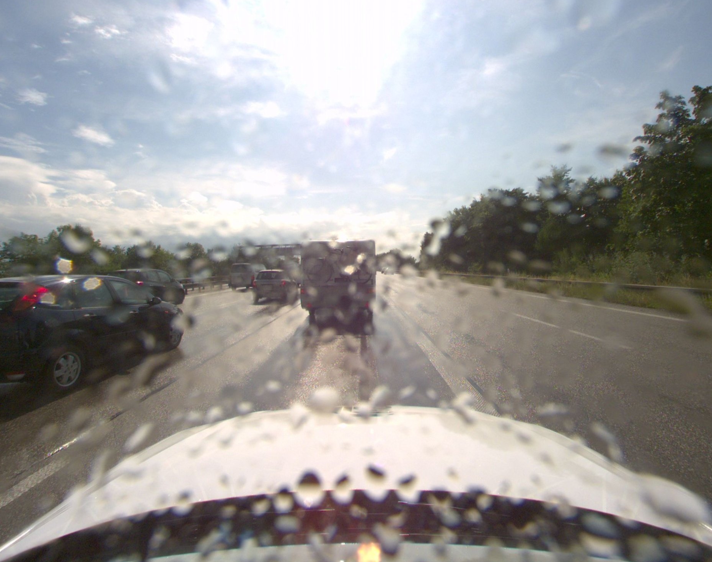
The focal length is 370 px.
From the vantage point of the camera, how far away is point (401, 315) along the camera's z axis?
1183 cm

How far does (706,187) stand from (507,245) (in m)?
20.2

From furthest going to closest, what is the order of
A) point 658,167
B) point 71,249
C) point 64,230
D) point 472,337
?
point 64,230 > point 71,249 > point 658,167 > point 472,337

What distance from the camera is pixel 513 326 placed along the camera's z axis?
9258 mm

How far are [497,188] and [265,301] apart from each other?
28149 millimetres

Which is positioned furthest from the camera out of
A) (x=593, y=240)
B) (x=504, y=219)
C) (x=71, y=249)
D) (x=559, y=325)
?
(x=71, y=249)

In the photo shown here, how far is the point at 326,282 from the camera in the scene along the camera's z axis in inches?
403

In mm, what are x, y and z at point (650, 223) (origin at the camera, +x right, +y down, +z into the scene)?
(16869, -3262, 21042)

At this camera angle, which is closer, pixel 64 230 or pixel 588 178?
pixel 588 178

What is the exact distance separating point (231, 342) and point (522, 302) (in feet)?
39.3

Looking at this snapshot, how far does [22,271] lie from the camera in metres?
54.5

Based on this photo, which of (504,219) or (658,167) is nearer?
(658,167)

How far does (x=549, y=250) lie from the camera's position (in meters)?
27.7

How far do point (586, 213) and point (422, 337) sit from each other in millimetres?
29609

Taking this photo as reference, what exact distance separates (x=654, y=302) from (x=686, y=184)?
17.4 ft

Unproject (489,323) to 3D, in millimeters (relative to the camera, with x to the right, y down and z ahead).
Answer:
(3573, 1097, 9929)

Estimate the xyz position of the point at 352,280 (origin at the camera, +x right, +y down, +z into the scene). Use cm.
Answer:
(-8, -3, 1041)

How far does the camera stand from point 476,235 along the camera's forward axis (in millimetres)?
42291

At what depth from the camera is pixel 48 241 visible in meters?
47.9

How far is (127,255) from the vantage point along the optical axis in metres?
61.7

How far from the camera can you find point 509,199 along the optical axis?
3367 cm

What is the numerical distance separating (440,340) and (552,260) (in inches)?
966

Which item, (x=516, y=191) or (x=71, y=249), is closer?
(x=516, y=191)
